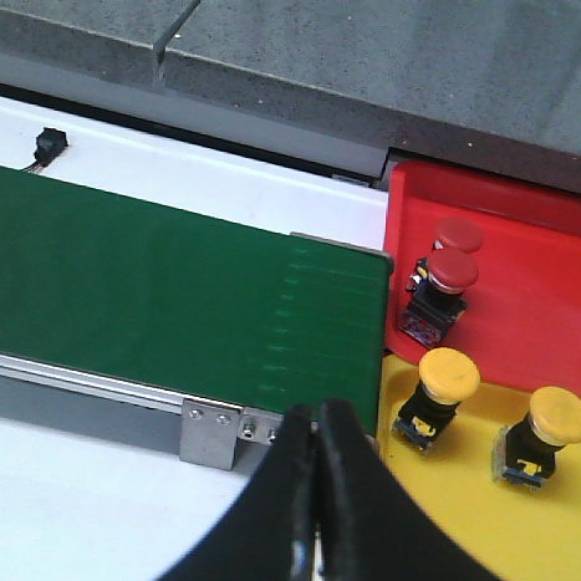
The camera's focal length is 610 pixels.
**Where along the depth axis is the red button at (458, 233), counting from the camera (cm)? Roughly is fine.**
I'd say 47 centimeters.

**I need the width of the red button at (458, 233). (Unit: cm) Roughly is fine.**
Around 4 centimeters, I'd say.

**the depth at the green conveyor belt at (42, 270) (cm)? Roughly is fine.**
38 centimeters.

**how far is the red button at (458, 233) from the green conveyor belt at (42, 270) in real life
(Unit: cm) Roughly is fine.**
Somewhere around 29 centimeters.

